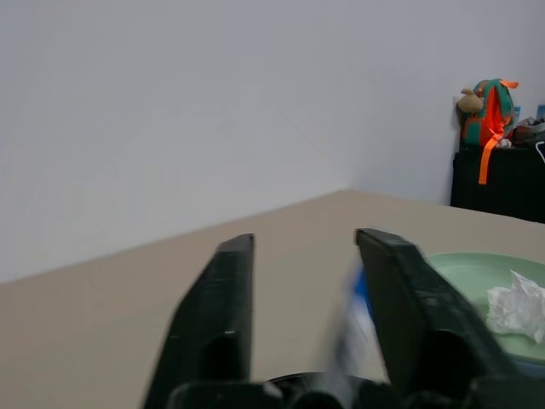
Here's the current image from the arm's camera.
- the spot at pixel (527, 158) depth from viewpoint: 37 inches
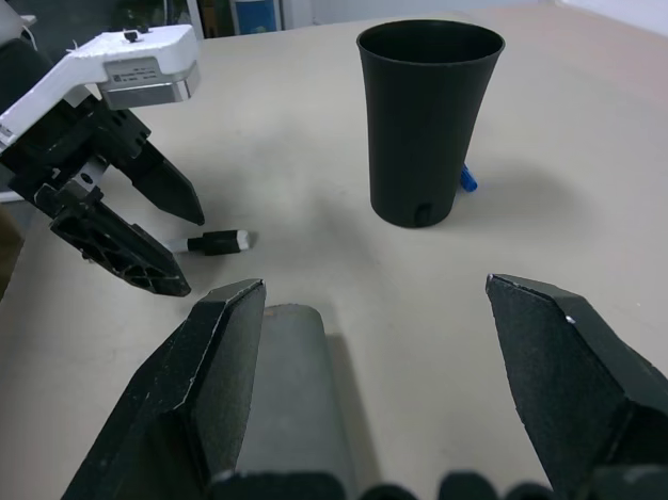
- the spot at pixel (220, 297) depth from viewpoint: 3 inches
